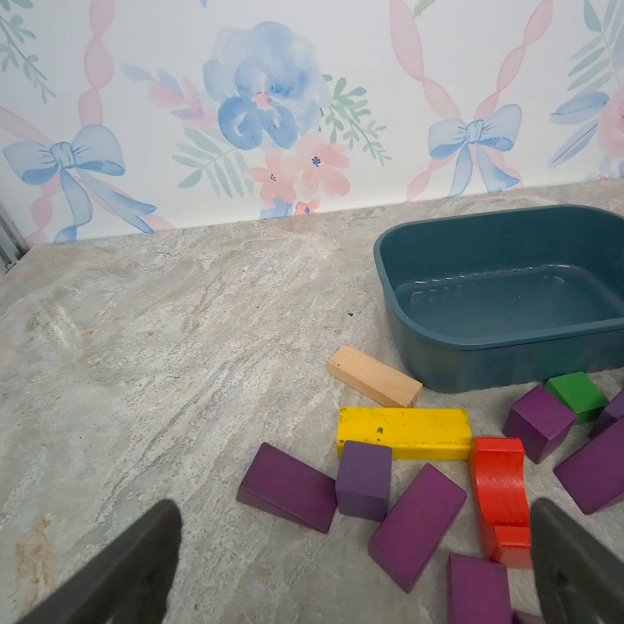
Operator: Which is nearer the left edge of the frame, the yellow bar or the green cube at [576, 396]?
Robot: the yellow bar
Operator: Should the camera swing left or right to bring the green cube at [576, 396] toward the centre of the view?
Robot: right
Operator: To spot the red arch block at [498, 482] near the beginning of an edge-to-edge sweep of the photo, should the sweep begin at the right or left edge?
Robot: right
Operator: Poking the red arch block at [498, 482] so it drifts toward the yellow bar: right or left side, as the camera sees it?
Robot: right
